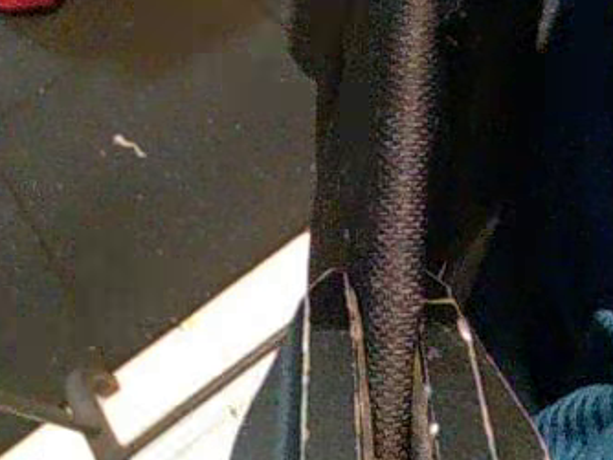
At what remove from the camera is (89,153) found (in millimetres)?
1048

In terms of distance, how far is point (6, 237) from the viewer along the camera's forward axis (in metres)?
1.009

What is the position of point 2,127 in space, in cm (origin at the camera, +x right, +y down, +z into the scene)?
(-45.0, -15.2, 110.0)

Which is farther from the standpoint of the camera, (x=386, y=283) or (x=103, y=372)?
(x=103, y=372)

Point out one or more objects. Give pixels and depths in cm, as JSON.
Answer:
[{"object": "black garment", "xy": [412, 35], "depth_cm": 10.1}]

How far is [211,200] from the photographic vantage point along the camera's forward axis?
3.217 ft

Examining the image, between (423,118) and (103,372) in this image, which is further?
(103,372)

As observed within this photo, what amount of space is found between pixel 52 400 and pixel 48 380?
0.081 feet

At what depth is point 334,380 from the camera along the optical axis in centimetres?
7.8

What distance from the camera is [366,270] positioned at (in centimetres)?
8.9

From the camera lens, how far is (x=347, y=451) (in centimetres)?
7.1

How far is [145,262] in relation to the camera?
960 millimetres

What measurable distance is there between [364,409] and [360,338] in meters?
0.010

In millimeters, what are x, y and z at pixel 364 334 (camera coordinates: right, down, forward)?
(6, 12, 85)

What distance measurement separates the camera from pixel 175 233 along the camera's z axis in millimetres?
970

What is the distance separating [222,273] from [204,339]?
86 mm

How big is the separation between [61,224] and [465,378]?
98.7 centimetres
